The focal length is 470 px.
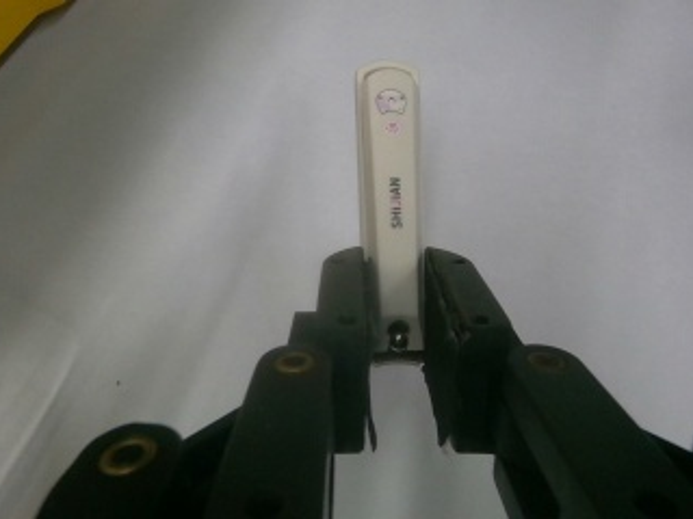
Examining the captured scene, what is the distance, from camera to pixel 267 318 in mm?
149

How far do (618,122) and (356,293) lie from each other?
0.540 ft

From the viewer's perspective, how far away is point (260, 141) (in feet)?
0.553

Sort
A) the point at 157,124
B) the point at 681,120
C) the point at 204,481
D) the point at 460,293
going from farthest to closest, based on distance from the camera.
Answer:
the point at 681,120, the point at 157,124, the point at 460,293, the point at 204,481

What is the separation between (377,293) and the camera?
3.76 inches

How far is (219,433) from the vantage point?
0.066 meters

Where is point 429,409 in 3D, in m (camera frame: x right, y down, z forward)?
(0.026, 0.047, 0.146)

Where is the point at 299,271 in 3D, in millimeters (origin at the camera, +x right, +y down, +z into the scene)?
(-15, 4, 155)

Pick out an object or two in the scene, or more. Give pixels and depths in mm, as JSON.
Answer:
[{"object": "slim white nail clipper", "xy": [388, 204], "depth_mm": 96}]

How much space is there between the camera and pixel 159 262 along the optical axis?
150mm

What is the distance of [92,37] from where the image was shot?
17.3cm

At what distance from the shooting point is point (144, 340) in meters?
0.142

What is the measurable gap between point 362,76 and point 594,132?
135mm

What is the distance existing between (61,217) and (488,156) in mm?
150

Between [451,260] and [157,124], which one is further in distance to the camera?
[157,124]

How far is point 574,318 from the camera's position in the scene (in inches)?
6.37

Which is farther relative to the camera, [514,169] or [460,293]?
[514,169]

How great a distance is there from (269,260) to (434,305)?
0.078 m
